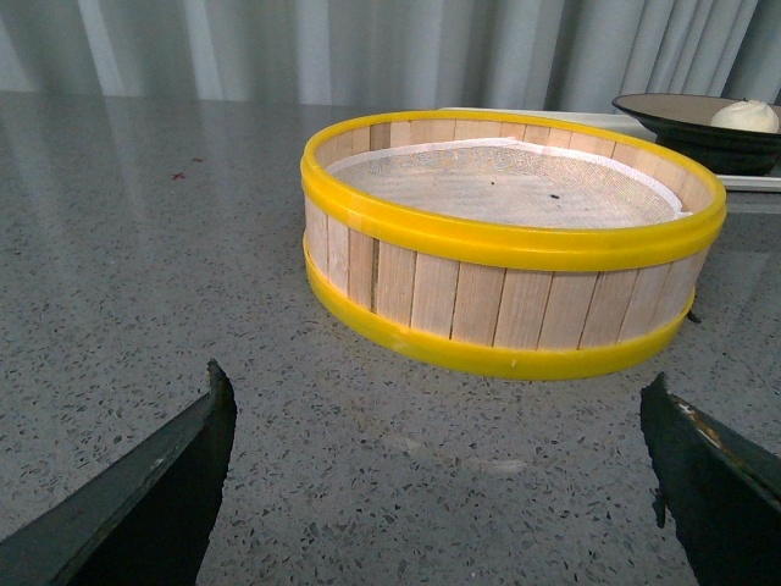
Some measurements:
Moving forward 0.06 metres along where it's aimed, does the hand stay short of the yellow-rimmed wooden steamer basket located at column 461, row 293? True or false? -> true
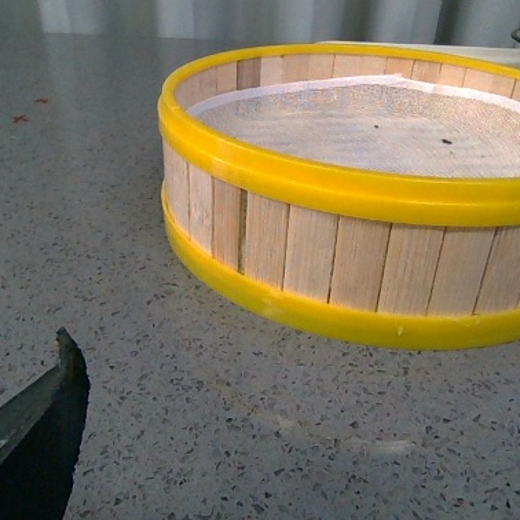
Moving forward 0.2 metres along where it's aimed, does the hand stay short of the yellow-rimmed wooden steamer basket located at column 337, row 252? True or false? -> false
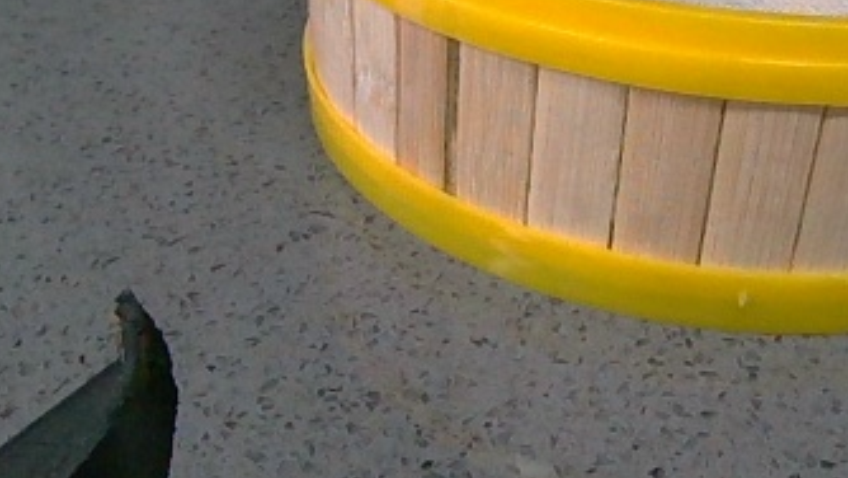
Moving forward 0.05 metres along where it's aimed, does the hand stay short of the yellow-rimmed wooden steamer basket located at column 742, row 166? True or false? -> true
